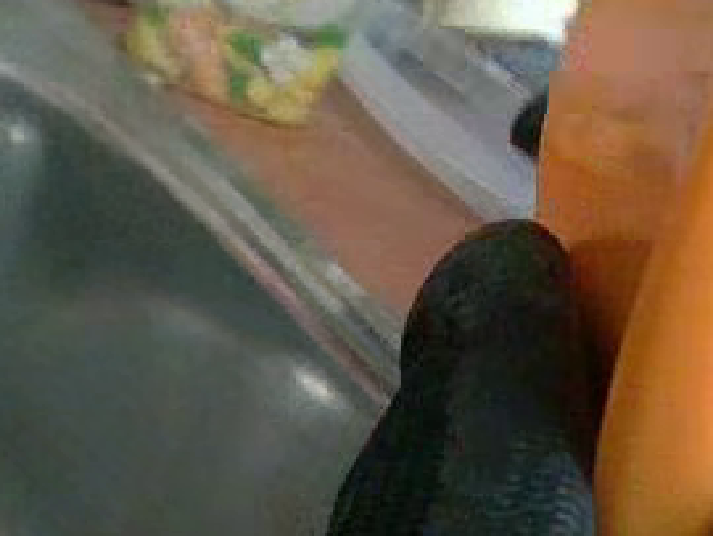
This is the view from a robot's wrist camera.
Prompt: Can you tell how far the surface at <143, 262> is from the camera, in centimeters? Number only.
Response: 34.4

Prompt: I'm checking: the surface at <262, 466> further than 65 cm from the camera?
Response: No

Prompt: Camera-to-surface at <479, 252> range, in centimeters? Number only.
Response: 8.4

